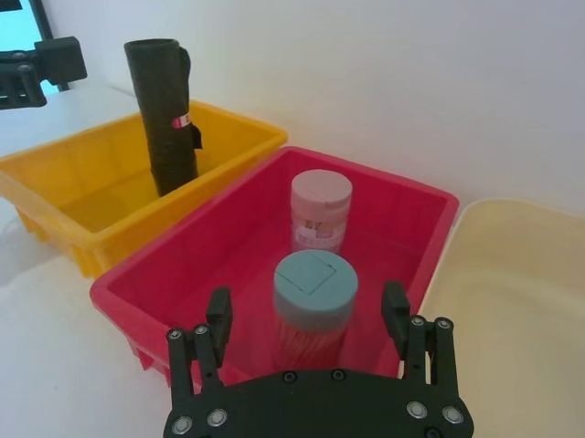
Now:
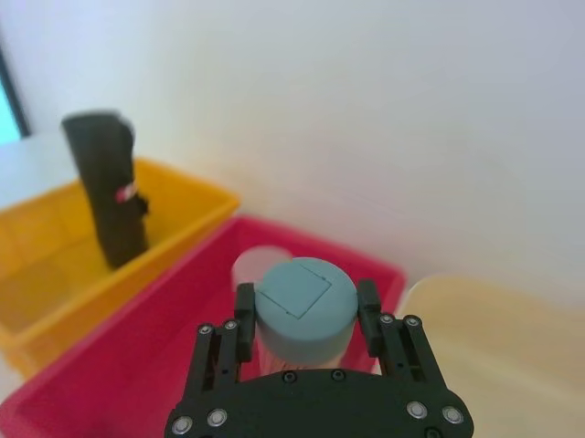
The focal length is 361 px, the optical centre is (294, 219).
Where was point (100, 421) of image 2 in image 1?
[168, 320]
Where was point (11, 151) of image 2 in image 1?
[57, 98]
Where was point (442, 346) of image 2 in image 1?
[492, 271]
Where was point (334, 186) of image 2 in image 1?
[381, 121]
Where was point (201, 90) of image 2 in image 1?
[247, 29]
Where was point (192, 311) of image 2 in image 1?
[245, 234]
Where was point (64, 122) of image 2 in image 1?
[126, 46]
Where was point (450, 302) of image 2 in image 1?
[503, 224]
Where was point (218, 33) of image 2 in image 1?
out of view
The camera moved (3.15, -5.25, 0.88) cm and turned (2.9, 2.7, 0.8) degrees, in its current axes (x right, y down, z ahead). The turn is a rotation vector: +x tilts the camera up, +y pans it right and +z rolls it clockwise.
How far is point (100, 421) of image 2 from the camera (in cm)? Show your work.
Same point in image 1: (168, 320)
Lens distortion: small
With the camera's turn undone = (168, 320) rotated by (-2.9, -2.7, -0.8) degrees = (148, 344)
Parallax in y = 344 − 421 = -77 px
Pixels from centre = 344 − 219 = 125 px
Depth = (focal length × move down − pixels from centre × move ahead) ÷ parallax = (361 × (-5.25) − 125 × 0.88) ÷ (-77) = (-1895.25 − 110) ÷ (-77) = -2005.25 ÷ (-77) = 26.0 cm
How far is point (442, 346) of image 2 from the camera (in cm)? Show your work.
Same point in image 1: (492, 271)
Lens distortion: small
With the camera's turn undone = (492, 271) rotated by (-2.9, -2.7, -0.8) degrees = (473, 286)
Parallax in y = 286 − 346 = -60 px
Pixels from centre = 286 − 219 = 67 px
Depth = (focal length × move down − pixels from centre × move ahead) ÷ parallax = (361 × (-5.25) − 67 × 0.88) ÷ (-60) = (-1895.25 − 58.96) ÷ (-60) = -1954.21 ÷ (-60) = 32.6 cm
